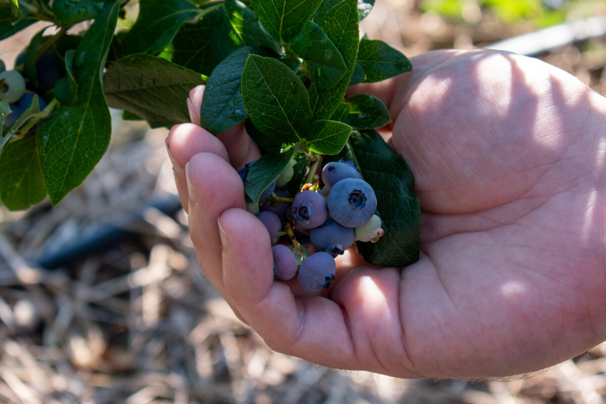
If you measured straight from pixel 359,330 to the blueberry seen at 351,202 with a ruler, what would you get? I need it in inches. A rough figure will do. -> Roughly 2 in.
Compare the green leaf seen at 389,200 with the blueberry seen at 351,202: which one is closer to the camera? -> The blueberry, I think.
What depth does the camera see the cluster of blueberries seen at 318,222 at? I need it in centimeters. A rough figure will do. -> 18 cm from the camera.
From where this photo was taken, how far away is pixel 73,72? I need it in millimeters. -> Approximately 192 mm.
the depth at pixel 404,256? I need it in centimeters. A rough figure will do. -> It's about 21 cm away.
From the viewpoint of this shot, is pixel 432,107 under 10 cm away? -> No
